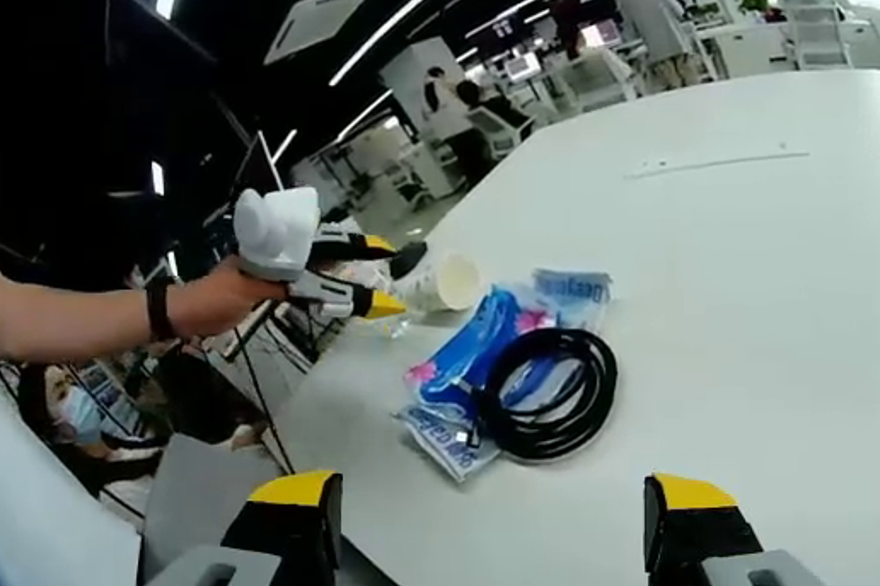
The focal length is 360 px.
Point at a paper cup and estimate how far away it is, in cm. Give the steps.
Location: (444, 281)
Opposite edges: (436, 258), (439, 309)
Size in pixels = √((439 − 436)² + (309 − 258)²) = 51 px
Actual size ≈ 6.2 cm
Distance = focal length × actual size ÷ size in pixels = 360 × 6.2 ÷ 51 = 43.8 cm
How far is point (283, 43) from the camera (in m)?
2.157
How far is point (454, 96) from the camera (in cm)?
280.6
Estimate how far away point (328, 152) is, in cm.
427.4
